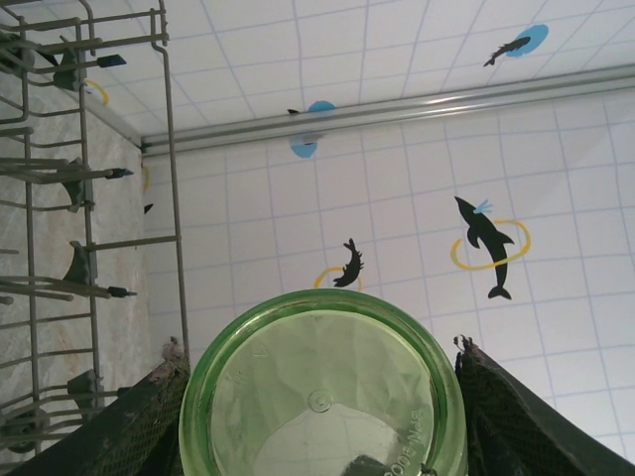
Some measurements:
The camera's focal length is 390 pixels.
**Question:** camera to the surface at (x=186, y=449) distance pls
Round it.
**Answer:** 3 inches from the camera.

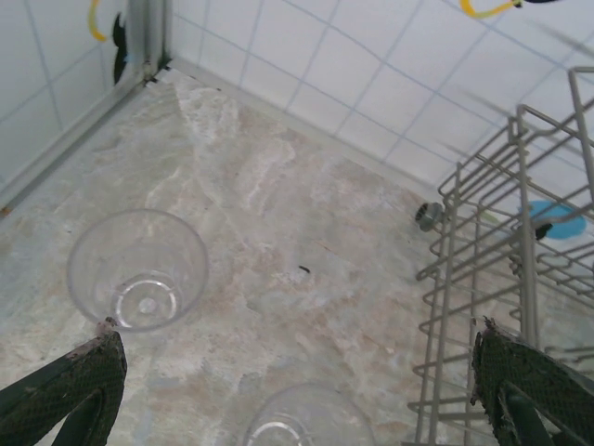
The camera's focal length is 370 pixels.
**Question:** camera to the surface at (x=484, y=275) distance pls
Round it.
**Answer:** 17 inches from the camera.

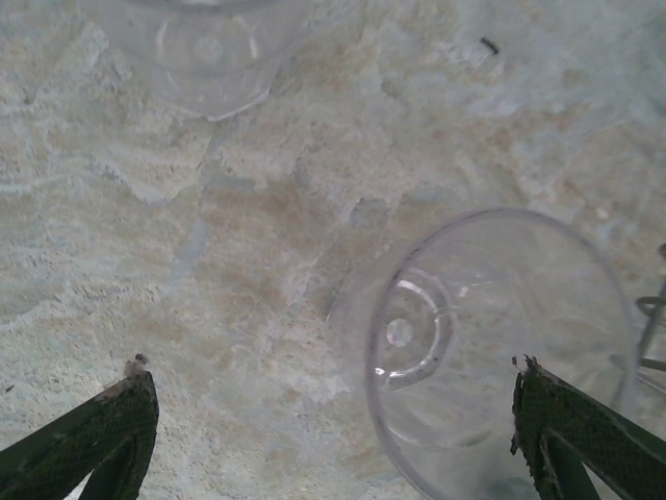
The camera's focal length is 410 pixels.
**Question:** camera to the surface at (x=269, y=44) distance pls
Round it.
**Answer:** 8 inches from the camera.

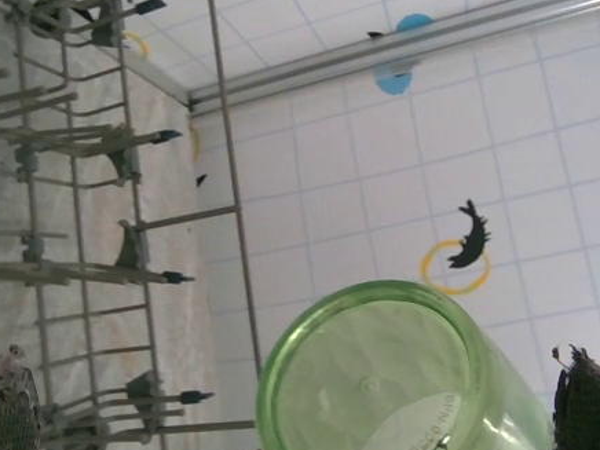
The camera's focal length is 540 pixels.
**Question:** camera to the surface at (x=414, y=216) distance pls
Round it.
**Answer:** 27 inches from the camera.

